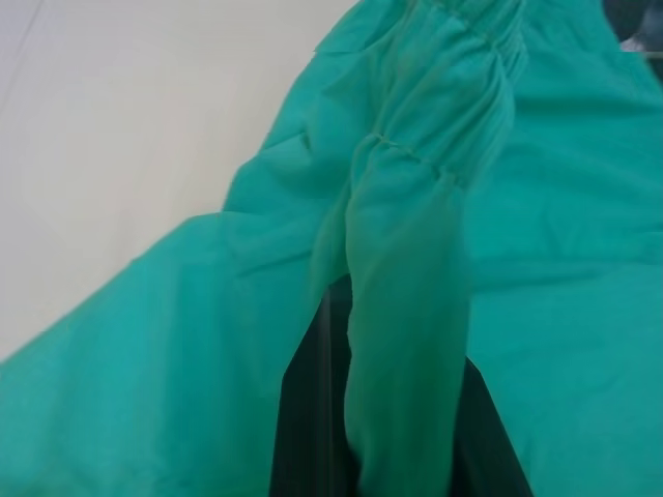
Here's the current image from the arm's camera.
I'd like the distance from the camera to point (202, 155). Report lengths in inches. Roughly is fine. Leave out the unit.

9

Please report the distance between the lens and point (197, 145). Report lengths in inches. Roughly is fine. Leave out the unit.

9

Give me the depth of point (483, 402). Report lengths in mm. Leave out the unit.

65

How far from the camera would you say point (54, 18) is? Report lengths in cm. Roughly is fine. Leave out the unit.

29

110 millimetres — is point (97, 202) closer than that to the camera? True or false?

false

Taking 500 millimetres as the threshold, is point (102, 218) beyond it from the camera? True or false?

false

